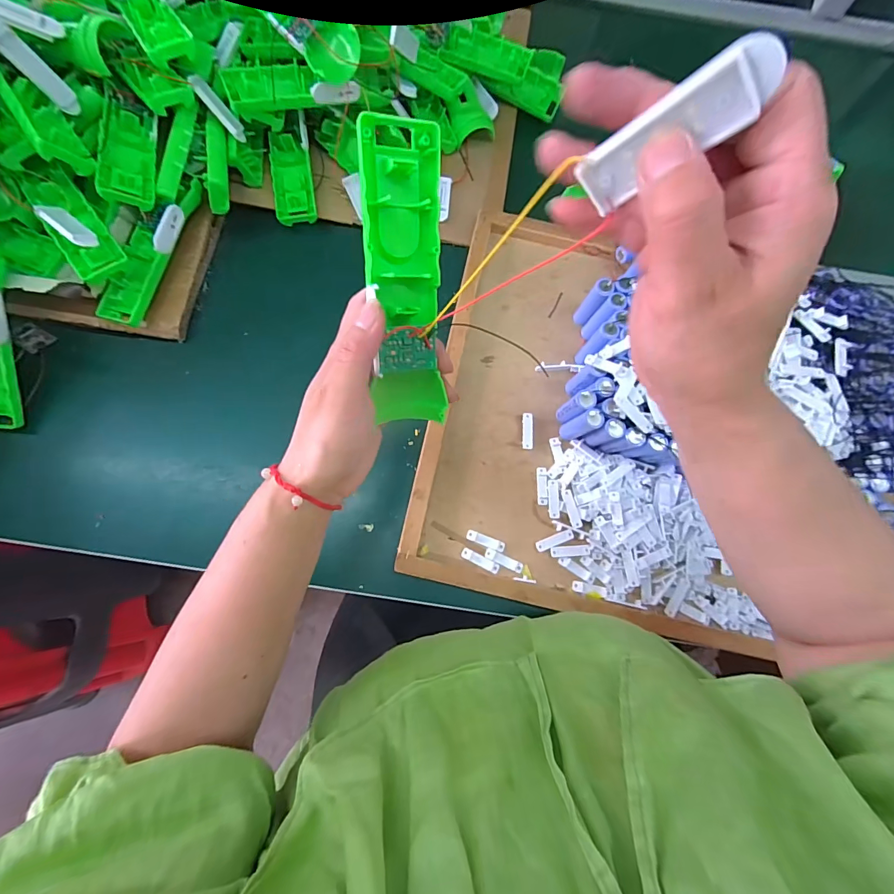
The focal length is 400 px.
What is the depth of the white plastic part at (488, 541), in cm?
38.5
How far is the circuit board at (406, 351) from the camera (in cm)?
24.1
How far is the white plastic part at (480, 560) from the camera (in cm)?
38.1
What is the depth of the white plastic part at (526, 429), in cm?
40.9
